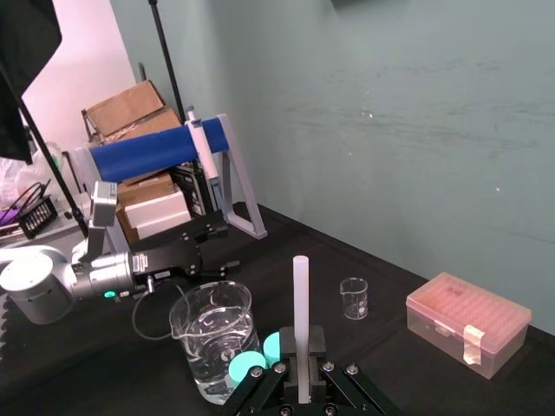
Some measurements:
Question: What distance separates the surface at column 192, row 245 from the camera (m)? Answer in a sentence.
Answer: The scene depth at the surface at column 192, row 245 is 0.52 metres.

Question: Determine whether the surface at column 88, row 74 is positioned farther from the camera than the surface at column 349, row 308.
Answer: Yes

Question: how far away is the surface at column 80, row 58 from the camera in this shot
(in m) Answer in a sentence.
Answer: From the lens, the surface at column 80, row 58 is about 2.24 metres away.

Question: Measure the straight-line distance from the surface at column 88, row 74 to the surface at column 184, row 207. (in m) Answer in a sentence.
Answer: Taking depth into account, the surface at column 88, row 74 and the surface at column 184, row 207 are 1.29 metres apart.

Question: How far off is the surface at column 184, row 207 from whoever took this picture (m)? Answer in a sentence.
Answer: The photo places the surface at column 184, row 207 at a depth of 1.82 metres.

